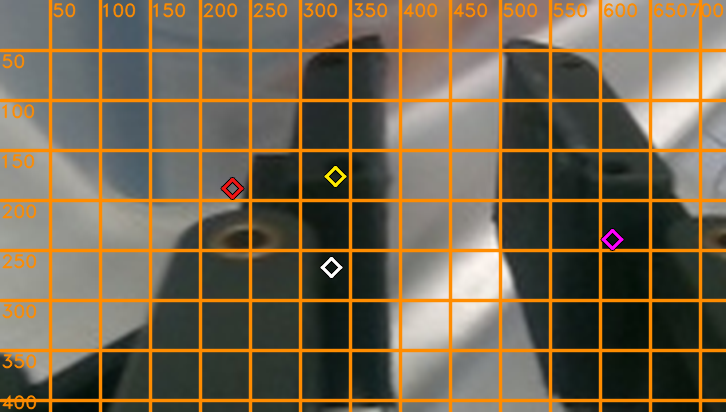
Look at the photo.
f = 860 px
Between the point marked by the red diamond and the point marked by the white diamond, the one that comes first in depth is the point marked by the white diamond.
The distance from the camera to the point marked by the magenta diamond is 7.8 centimeters.
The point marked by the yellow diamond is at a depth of 7.6 centimeters.
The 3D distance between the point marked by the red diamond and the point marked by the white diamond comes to 3.9 centimeters.
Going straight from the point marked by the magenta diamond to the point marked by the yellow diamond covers 2.6 centimeters.
